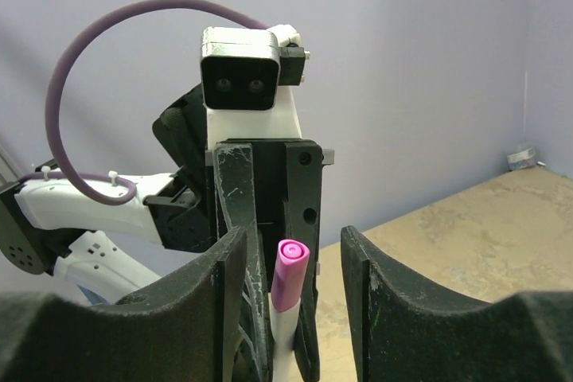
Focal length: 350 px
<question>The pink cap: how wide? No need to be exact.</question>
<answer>11 mm.</answer>
